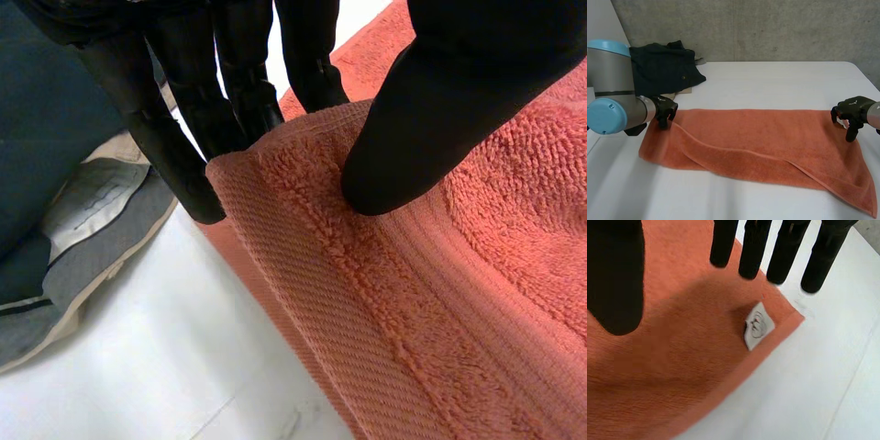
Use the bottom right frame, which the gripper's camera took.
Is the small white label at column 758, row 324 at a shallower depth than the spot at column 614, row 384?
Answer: no
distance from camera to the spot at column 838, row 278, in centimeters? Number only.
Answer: 38.2
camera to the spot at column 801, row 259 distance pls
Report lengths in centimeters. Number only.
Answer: 34.8
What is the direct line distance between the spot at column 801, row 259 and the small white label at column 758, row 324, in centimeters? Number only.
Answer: 16.4
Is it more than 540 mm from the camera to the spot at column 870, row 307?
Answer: no
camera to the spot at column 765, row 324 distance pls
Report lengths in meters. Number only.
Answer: 0.251
